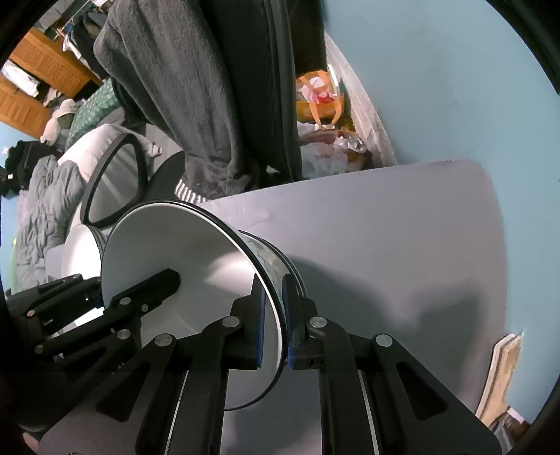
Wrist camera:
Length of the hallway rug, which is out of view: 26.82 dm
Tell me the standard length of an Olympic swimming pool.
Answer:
50 metres
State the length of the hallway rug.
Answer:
26.82 dm
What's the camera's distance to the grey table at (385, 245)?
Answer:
around 18cm
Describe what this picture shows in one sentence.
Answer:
A black gripper is handling a round white dish with a dark rim over a pale table, with dark clothing and assorted items in the background.
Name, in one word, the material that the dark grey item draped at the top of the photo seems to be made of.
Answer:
Fabric
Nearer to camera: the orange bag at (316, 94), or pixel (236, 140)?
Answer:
pixel (236, 140)
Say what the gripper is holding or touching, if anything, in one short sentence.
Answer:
The gripper is holding a white dish with a dark rim.
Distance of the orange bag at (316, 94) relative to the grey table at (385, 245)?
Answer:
around 66cm
